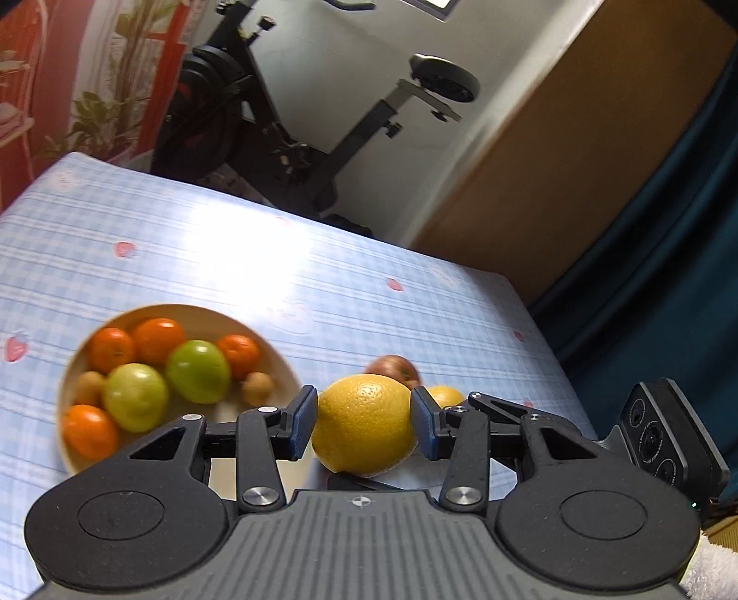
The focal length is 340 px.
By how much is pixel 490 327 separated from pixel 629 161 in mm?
493

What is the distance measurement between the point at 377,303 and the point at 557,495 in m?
0.362

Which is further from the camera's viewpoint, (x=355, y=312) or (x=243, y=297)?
(x=355, y=312)

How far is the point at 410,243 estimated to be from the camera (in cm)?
77.0

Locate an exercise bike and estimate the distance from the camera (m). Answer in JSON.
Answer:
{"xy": [354, 147], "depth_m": 0.884}

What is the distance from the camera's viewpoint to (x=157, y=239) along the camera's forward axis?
29.7 cm

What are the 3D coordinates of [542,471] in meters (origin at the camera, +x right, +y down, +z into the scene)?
(0.039, 0.037, 0.062)

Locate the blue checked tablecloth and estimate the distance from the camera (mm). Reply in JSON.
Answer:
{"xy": [231, 257], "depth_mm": 340}

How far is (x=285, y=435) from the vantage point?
3.61 inches

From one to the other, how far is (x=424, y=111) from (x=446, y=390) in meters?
1.023

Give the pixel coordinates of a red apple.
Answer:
(394,368)

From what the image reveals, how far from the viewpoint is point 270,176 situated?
0.979m

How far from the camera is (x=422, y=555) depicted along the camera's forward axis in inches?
1.73

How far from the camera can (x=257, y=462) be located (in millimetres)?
70

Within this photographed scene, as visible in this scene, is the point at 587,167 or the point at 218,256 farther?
the point at 587,167

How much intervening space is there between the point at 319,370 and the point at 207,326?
109 millimetres

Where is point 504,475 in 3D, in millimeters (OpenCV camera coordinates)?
(146, 180, 313)

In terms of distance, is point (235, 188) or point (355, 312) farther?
point (235, 188)

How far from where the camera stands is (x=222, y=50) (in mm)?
726

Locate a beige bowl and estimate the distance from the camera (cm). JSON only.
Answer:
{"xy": [207, 315], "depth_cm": 24.9}

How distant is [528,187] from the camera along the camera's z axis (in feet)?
1.966
